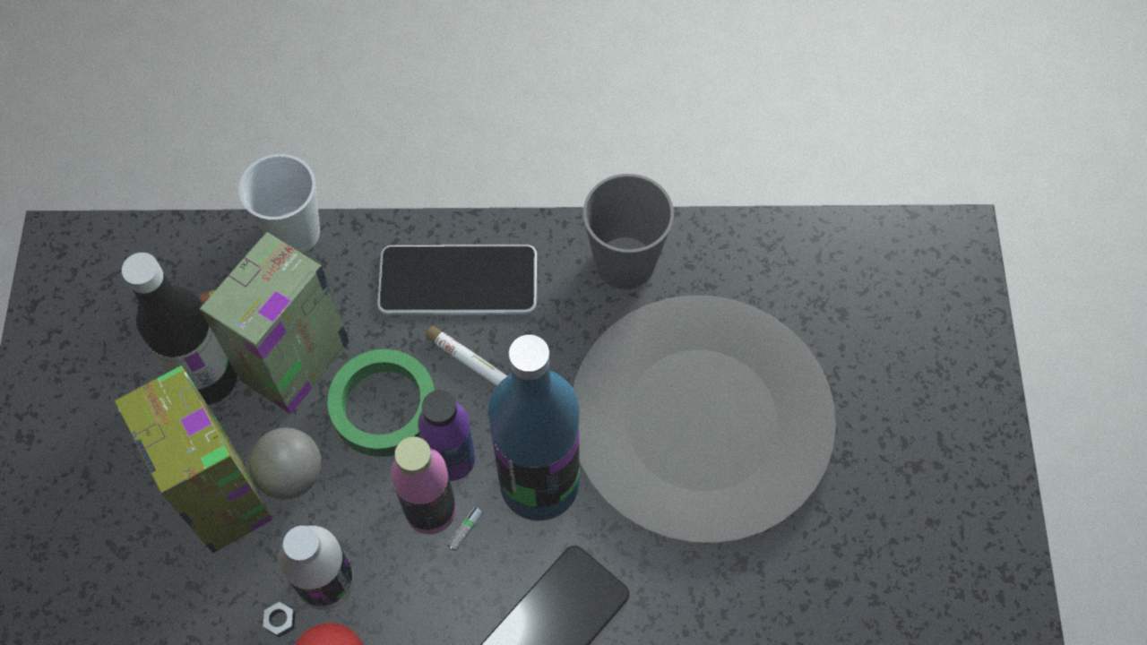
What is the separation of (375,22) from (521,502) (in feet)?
4.26

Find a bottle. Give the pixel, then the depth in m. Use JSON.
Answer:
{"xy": [177, 329], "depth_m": 1.208}

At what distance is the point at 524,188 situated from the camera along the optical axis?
7.141ft

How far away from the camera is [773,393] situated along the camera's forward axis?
1.34 meters

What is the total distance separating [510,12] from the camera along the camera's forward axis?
2.33 m

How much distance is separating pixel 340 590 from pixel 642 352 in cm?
37.1

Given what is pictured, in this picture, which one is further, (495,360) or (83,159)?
(83,159)

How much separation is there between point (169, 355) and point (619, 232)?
0.46 meters

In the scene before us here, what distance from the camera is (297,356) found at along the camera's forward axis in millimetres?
1281

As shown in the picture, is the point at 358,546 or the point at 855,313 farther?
the point at 855,313

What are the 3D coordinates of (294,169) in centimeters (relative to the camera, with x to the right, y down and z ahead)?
(-28.0, -15.3, 137.1)

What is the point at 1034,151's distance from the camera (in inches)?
86.71

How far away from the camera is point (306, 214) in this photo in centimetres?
134.7

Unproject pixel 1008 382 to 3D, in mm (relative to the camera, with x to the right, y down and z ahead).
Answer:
(430, 60, 1349)

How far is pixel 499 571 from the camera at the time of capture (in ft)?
4.16

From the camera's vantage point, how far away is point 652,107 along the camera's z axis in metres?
2.24

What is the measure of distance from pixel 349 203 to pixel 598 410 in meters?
0.96
